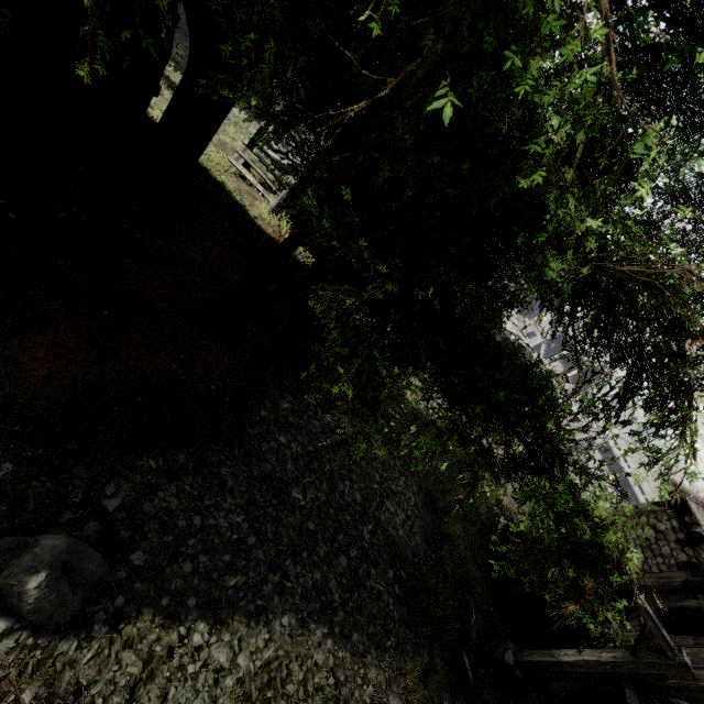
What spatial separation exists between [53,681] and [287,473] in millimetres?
4433

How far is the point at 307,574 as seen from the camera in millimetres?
6820

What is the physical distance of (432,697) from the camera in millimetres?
7430

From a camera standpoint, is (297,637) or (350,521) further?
(350,521)

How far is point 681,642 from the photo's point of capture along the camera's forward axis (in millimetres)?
8273

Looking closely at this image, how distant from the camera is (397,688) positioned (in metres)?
6.94

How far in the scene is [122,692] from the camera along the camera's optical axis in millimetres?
4254

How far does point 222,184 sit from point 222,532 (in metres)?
11.4

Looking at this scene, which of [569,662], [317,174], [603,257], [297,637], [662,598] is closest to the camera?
[603,257]

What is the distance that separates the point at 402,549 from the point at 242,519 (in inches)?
188

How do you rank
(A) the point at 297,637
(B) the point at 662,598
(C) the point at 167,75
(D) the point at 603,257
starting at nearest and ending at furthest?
(D) the point at 603,257 < (A) the point at 297,637 < (B) the point at 662,598 < (C) the point at 167,75

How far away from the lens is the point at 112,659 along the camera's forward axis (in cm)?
434

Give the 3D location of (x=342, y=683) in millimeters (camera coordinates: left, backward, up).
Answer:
(165, -6195, -5837)

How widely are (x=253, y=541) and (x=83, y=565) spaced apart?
2.73 meters

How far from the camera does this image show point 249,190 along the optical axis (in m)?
14.0

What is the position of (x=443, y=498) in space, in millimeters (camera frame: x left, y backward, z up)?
(-3005, -11516, -4804)

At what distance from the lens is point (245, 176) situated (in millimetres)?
14047

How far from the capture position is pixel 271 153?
48.3 feet

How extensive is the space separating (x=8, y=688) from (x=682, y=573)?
45.0ft

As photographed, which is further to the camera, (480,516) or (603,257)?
(480,516)

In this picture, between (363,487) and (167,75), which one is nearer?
(363,487)

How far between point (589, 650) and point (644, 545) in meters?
4.29

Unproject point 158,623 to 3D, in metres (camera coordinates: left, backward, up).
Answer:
(2.66, -4.84, -3.73)
